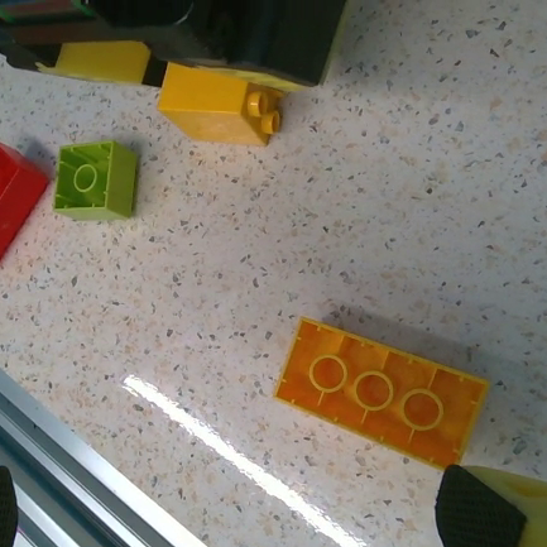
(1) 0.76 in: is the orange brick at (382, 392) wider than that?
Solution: Yep.
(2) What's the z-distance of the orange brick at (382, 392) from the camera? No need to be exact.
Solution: 16 cm.
